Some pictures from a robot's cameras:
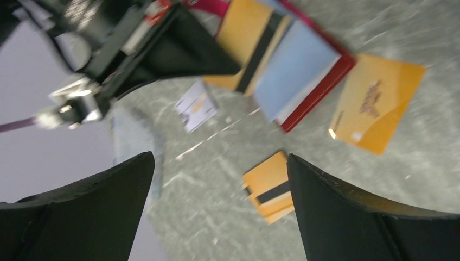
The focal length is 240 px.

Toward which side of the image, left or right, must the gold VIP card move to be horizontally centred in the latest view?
Left
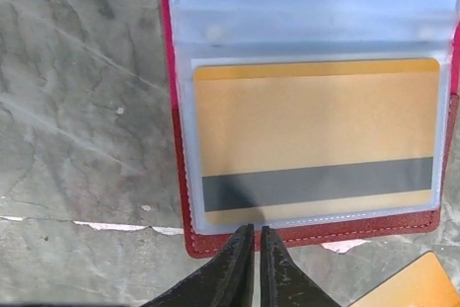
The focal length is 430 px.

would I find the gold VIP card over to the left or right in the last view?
Right
